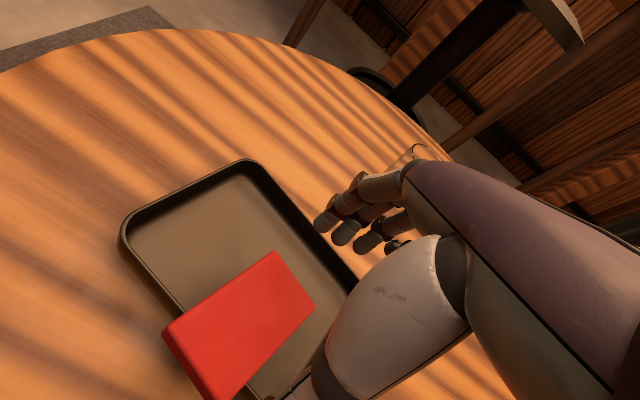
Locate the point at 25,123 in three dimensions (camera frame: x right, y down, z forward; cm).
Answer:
(-21.5, -5.6, 22.4)

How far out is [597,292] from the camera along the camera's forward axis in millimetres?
52

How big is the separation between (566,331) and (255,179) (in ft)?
0.931

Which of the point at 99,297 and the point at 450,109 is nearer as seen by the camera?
the point at 99,297

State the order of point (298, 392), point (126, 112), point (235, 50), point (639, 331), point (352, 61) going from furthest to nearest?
point (352, 61) > point (235, 50) > point (126, 112) > point (298, 392) > point (639, 331)

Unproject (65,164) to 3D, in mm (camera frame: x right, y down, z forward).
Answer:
(-187, -26, 226)

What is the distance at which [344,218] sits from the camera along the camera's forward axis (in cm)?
20.7

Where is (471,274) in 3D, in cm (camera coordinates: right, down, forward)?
(3.5, 1.7, 7.1)

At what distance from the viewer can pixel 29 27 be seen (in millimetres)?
796

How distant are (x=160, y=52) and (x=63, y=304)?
0.266m

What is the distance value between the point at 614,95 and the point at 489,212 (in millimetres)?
2789

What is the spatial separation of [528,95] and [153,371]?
1464 millimetres

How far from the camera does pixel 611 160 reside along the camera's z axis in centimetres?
126.8

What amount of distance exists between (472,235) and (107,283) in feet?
0.745

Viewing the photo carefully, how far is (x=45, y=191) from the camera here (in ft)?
0.692

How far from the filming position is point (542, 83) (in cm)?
116.4

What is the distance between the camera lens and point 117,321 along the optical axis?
19.9 centimetres

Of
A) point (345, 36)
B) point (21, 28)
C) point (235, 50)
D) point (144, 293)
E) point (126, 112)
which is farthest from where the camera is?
point (345, 36)

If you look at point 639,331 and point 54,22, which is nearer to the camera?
point 639,331

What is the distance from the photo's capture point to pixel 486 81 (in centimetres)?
218.1

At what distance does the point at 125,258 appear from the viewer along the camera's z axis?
207mm

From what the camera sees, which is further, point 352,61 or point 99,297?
point 352,61

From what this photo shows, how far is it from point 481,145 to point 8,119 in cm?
278.8
